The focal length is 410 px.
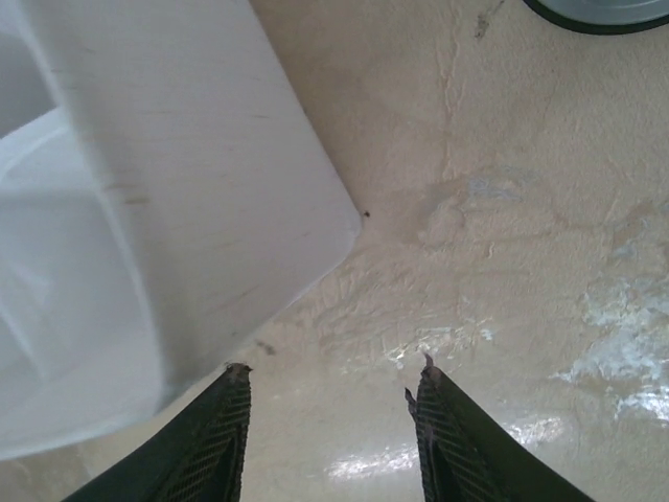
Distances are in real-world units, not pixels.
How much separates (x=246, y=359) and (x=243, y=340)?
0.400 ft

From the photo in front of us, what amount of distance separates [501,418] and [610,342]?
0.052m

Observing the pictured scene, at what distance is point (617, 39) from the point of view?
5.06 inches

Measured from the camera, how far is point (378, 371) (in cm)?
18.3

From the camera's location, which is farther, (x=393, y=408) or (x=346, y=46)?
(x=393, y=408)

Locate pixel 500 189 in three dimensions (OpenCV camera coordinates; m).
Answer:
(0.061, -0.021, 0.150)

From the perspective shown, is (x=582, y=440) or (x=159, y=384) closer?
(x=159, y=384)

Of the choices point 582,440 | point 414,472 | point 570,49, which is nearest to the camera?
point 570,49

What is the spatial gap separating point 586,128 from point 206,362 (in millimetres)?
138

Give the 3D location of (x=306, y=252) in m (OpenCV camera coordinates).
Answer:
(-0.008, 0.001, 0.128)

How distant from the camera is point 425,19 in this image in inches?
5.77

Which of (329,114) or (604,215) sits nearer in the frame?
(604,215)

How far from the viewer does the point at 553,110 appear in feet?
0.455

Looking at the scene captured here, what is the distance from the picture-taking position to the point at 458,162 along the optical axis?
0.502 feet

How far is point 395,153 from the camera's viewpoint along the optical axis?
16.0 centimetres

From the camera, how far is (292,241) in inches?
4.73

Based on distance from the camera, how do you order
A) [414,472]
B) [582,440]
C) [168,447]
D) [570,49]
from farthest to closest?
1. [414,472]
2. [582,440]
3. [570,49]
4. [168,447]

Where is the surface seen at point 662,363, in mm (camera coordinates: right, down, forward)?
(116, 40, 143)

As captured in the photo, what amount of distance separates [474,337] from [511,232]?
0.044m

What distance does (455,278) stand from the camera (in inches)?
6.40

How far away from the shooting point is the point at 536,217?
0.484ft

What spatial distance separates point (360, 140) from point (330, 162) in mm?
15
